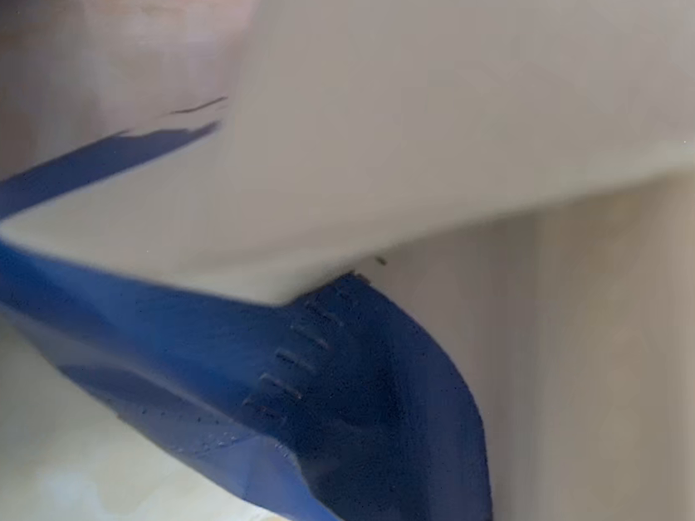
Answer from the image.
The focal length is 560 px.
Input: Relative to the camera, is the spot at (52, 457) farther off than the spot at (61, 31)? (yes/no)
Output: No.
Input: Is the spot at (181, 6) farther from the camera than the spot at (68, 513)? (yes/no)
Output: Yes.
Input: Can you tell me which is farther away, the spot at (47, 32) or the spot at (66, 448)?
Output: spot at (47, 32)
Input: Report the point-to-point distance between the spot at (68, 513) and the spot at (141, 56). Report lengths in mm.
Output: 186
Input: How far does the spot at (61, 31) sit from the spot at (52, 457), in mm?
Output: 173
Input: how far is it the spot at (47, 32) to the spot at (66, 448)
Report lengths in mm.
Output: 170
